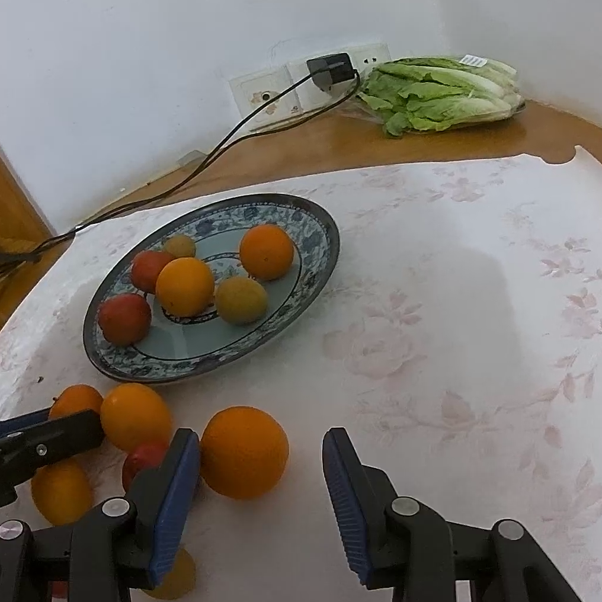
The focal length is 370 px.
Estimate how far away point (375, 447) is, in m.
0.136
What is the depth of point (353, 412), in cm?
14.9
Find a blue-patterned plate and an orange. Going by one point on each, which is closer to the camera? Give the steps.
Blue-patterned plate: pixel (178, 348), depth: about 20.2 cm
Orange: pixel (244, 447), depth: about 12.1 cm
Compare the depths: 12.1 < 20.2
Answer: orange
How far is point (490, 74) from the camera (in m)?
0.275
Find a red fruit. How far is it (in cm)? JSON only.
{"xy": [122, 316], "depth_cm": 19.8}
